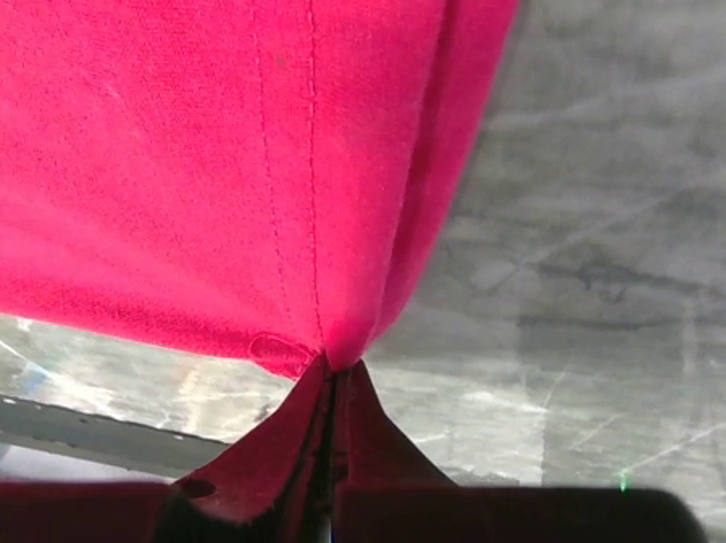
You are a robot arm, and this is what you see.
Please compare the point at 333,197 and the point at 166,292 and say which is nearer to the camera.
point at 333,197
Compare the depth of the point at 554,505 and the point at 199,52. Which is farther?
point at 199,52
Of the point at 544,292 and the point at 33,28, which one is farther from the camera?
point at 544,292
